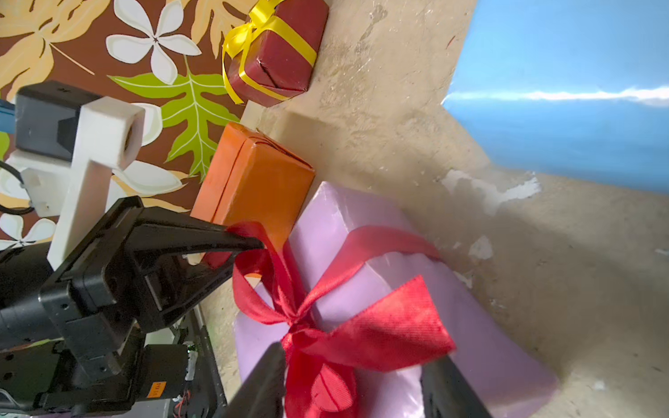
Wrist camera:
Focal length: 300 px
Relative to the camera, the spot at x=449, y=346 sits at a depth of 8.3 cm.
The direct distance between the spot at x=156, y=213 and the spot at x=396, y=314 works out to 18.7 cm.
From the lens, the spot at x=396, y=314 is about 9.5 cm away.
